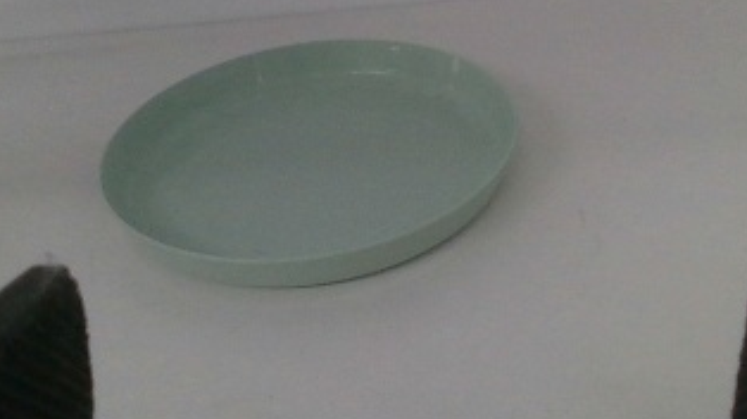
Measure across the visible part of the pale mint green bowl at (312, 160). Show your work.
Physical size ≈ 17.8 cm
Edge pixels: (103, 163), (507, 163)
Size in the image = 507 - 103 = 404 px
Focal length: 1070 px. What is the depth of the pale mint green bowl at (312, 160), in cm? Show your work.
Depth = focal length × physical size / size in the image = 1070 × 17.8 / 404 = 47.1 cm
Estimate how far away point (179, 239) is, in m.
0.441
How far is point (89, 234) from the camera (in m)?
0.458
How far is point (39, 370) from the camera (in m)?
0.103
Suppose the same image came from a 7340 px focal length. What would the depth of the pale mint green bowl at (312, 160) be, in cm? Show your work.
Depth = focal length × physical size / size in the image = 7340 × 17.8 / 404 = 323.4 cm
